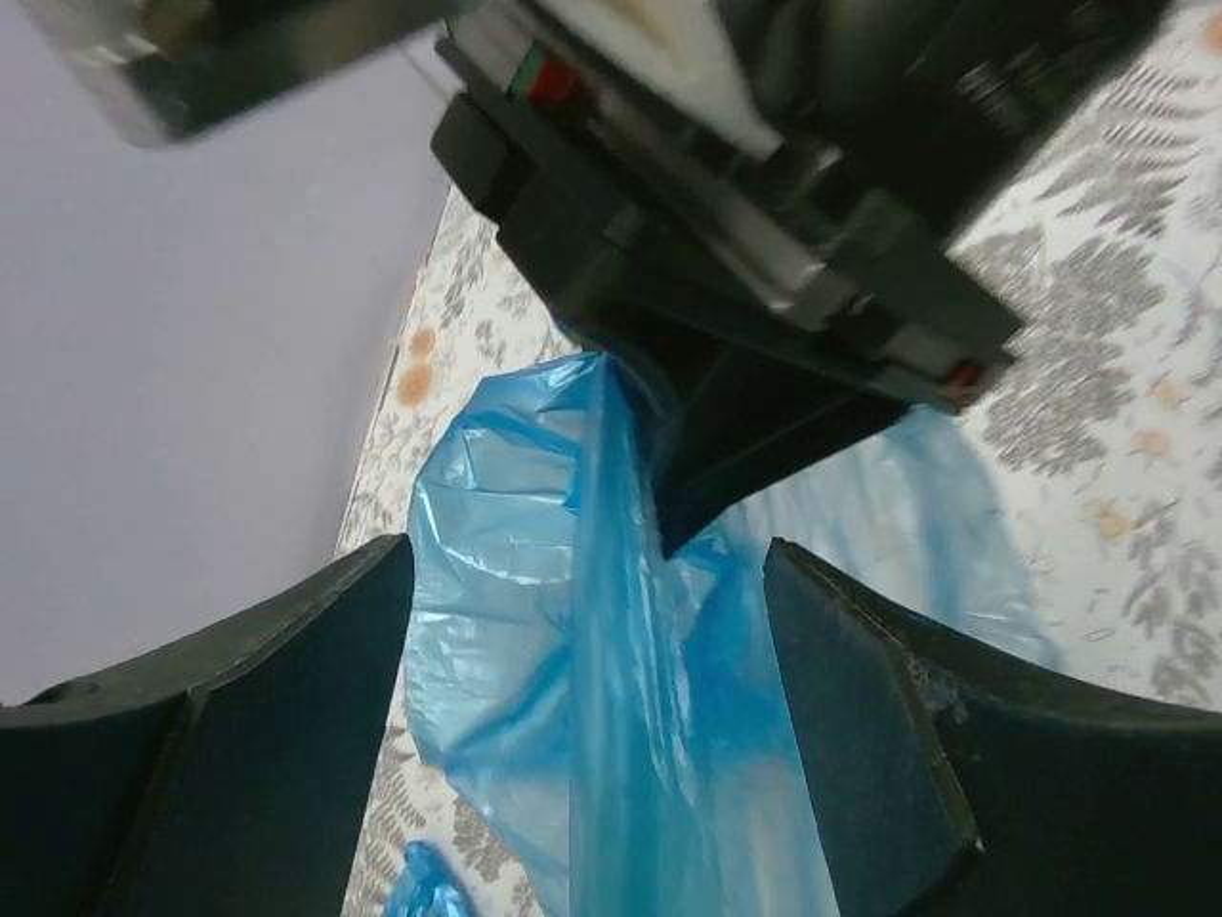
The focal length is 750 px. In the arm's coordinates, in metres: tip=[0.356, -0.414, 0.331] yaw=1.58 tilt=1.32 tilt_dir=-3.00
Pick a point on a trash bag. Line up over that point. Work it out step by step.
Trash bag: at (596, 696)
Where the gripper would land: (589, 556)
Offset right in the picture ≈ -0.001 m
Offset up in the picture ≈ -0.026 m
Picture right, in the arm's axes = (cos(yaw), sin(yaw)) = (cos(1.58), sin(1.58)) = (-0.009, 1.000)
Picture up, in the arm's axes = (-sin(yaw), cos(yaw)) = (-1.000, -0.009)
Move = offset right × picture right + offset up × picture up = -0.001 × (-0.009, 1.000) + (-0.026) × (-1.000, -0.009) = (0.026, -0.001) m
Goal = tip + move = (0.356, -0.414) + (0.026, -0.001) = (0.382, -0.415) m
Distance to move = √(0.026² + (-0.001)²) = 0.026 m
Lined up to begin with (within 0.02 m)? 0.026 ≥ 0.02, so no
